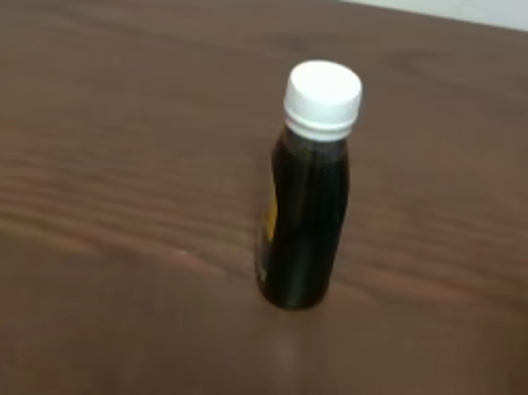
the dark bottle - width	0.031 metres.
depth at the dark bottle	0.270 metres.
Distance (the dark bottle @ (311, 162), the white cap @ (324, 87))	0.031 metres.
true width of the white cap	0.028 metres.
